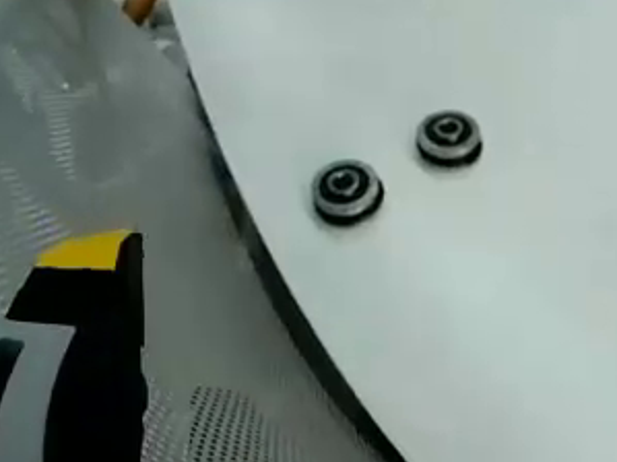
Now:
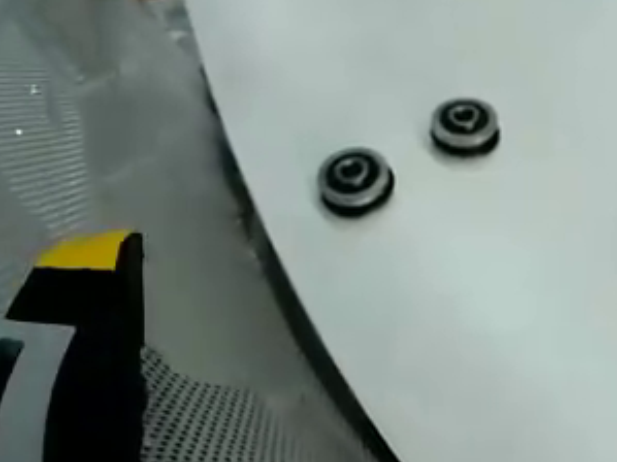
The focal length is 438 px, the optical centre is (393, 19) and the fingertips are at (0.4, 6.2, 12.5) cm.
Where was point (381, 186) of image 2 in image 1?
[372, 197]
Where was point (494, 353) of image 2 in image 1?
[484, 353]
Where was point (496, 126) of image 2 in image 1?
[479, 138]
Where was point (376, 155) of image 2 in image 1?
[366, 167]
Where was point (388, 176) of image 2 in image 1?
[378, 187]
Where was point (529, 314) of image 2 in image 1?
[516, 316]
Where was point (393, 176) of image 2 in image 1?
[382, 187]
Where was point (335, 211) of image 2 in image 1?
[328, 220]
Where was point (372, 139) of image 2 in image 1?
[361, 151]
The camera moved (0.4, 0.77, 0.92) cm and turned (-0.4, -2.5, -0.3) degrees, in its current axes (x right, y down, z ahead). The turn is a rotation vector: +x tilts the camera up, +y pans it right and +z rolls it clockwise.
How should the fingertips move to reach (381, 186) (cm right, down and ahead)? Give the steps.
Same point in image 1: (372, 197)
Lens distortion: small
Without the rotation = (372, 197) rotated by (0.4, 2.5, 0.3) degrees = (390, 193)
Disparity in x = 390 − 381 = 9 px, too small to triangulate
Depth ≈ 22.4 cm
Right of the camera ≈ -0.6 cm
Down from the camera ≈ 9.0 cm
Offset = (right, down, depth) − fingertips = (-0.6, 9.0, 22.4) − (0.4, 6.2, 12.5) = (-1.0, 2.8, 9.9) cm
Between the fingers? no
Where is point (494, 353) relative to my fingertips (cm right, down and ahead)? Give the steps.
Same point in image 1: (484, 353)
Lens distortion: too large to triangulate
Depth ≈ 14.7 cm
Right of the camera ≈ 4.4 cm
Down from the camera ≈ 14.6 cm
Offset = (right, down, depth) − fingertips = (4.4, 14.6, 14.7) − (0.4, 6.2, 12.5) = (4.0, 8.4, 2.2) cm
Between the fingers? no
